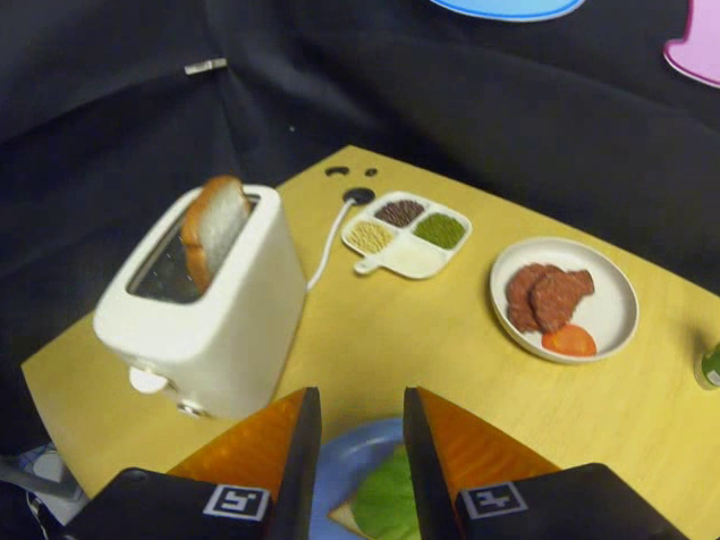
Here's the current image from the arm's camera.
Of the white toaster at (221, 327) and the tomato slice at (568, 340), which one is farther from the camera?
tomato slice
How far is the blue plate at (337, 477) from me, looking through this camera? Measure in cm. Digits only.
27.4
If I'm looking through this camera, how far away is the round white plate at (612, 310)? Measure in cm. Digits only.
39.2
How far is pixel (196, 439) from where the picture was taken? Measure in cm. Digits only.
32.0
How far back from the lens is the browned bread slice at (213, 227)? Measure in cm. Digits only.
26.4
